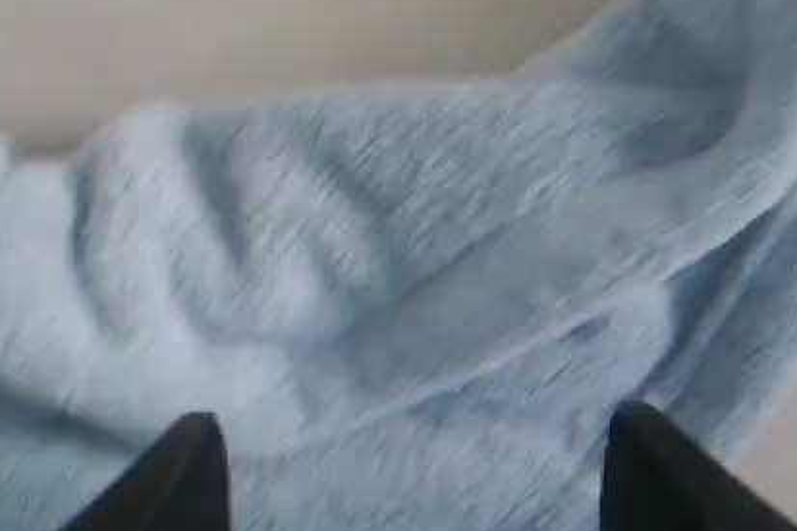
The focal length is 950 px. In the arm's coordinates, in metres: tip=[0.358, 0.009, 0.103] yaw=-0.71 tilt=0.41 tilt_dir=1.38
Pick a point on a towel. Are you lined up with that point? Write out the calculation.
Towel: at (413, 282)
Spot straight below the gripper: (486, 373)
Error right in the image ≈ -0.016 m
Error up in the image ≈ 0.019 m
Image right, in the arm's axes = (cos(yaw), sin(yaw)) = (cos(-0.71), sin(-0.71)) = (0.758, -0.652)
Image up, in the arm's axes = (-sin(yaw), cos(yaw)) = (0.652, 0.758)
Move = error right × image right + error up × image up = -0.016 × (0.758, -0.652) + 0.019 × (0.652, 0.758) = (0.000, 0.025) m
Goal = tip + move = (0.358, 0.009) + (0.000, 0.025) = (0.358, 0.034) m
Distance to move = √(0.000² + 0.025²) = 0.025 m
Lined up (within 0.02 m)? 0.025 ≥ 0.02, so no
